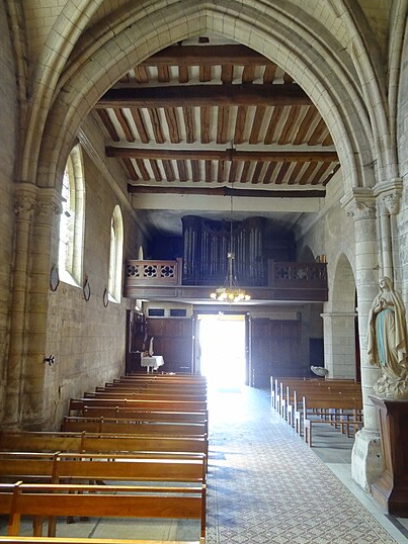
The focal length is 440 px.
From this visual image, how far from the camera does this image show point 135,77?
25.3 ft

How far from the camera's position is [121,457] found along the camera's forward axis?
13.1ft

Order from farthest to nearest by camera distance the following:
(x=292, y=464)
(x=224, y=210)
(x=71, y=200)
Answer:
(x=224, y=210) → (x=71, y=200) → (x=292, y=464)

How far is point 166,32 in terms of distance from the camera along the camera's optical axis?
242 inches

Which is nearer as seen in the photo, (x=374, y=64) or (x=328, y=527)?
(x=328, y=527)

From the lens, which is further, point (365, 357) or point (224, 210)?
point (224, 210)

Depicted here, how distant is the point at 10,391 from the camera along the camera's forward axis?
16.7 ft

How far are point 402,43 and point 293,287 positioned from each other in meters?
7.67

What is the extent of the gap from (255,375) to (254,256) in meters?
4.35

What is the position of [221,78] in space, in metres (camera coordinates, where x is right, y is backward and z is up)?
(0.31, -7.83, 3.50)

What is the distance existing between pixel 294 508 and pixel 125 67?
19.6 ft

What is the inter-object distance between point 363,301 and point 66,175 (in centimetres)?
567

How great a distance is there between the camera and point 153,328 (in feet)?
52.1

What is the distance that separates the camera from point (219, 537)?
383 centimetres

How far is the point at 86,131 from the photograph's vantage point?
8.36 m

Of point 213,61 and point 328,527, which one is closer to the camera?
point 328,527

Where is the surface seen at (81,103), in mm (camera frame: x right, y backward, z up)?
(-1683, -5948, 2316)

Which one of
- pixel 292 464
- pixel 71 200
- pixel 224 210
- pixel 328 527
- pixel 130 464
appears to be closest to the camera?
pixel 130 464

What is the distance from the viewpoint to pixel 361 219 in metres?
5.65

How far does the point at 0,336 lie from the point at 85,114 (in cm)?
325

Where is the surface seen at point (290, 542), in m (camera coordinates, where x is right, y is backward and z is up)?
(0.73, -3.75, -2.31)

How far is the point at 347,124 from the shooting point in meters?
5.90

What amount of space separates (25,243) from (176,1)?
3900 mm
